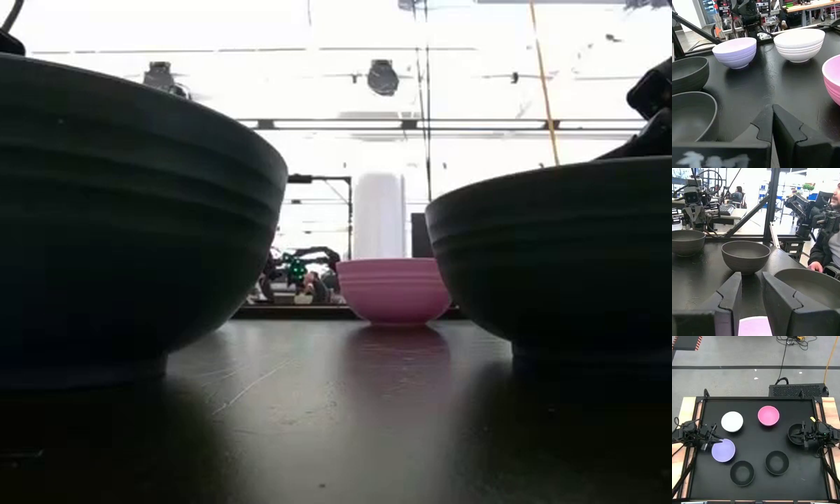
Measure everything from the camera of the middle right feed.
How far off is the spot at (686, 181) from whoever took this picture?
Around 53 centimeters.
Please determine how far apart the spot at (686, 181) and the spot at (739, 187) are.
Around 345 centimeters.
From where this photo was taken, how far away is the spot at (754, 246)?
Around 53 centimeters.
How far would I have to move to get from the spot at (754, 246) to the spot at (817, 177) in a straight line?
Around 429 centimeters.
